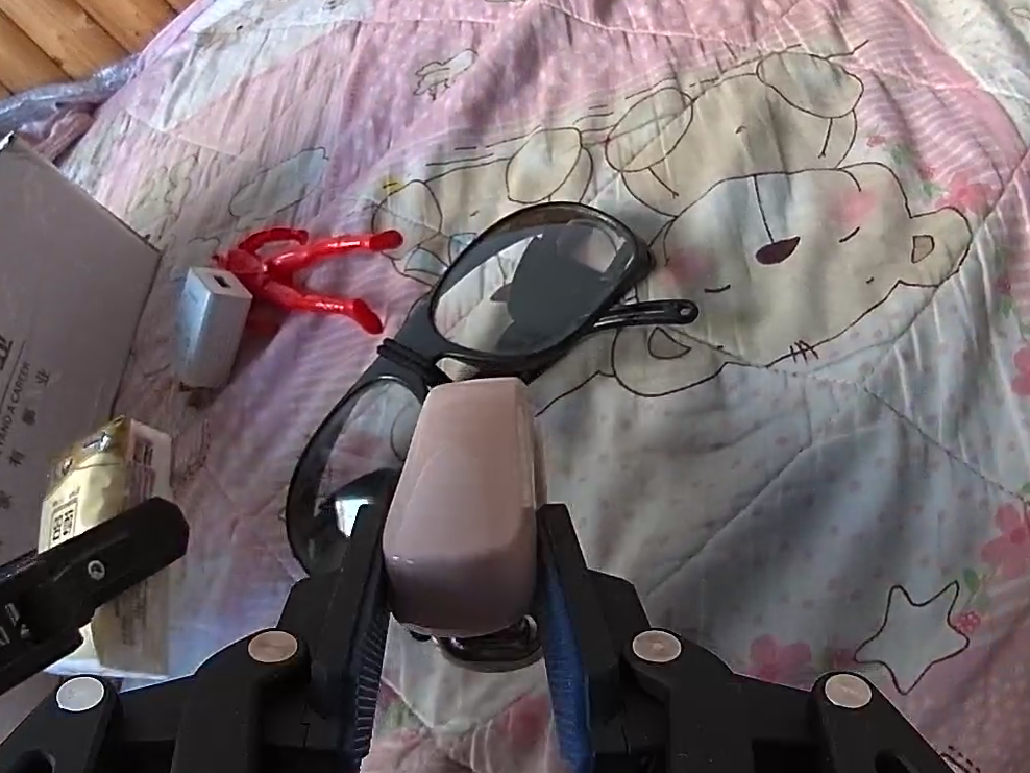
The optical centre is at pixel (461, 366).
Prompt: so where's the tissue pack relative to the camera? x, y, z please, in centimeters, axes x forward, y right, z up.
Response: (16.3, -9.7, -3.8)

